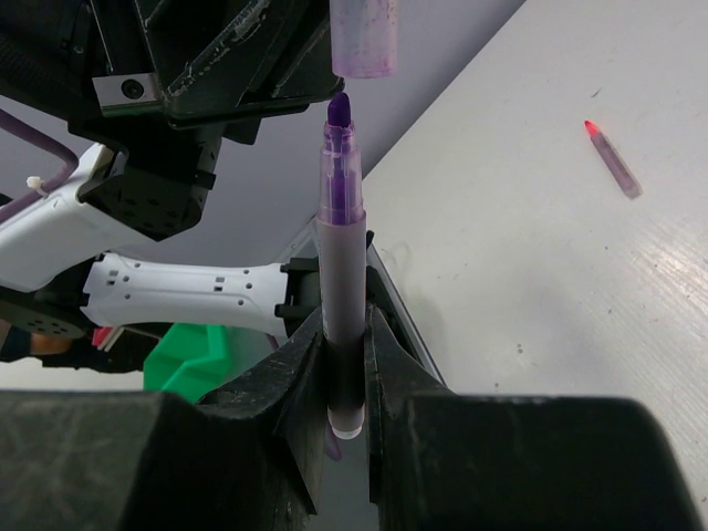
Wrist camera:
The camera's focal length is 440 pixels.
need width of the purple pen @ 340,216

~1.1cm

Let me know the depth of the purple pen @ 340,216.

~9.4cm

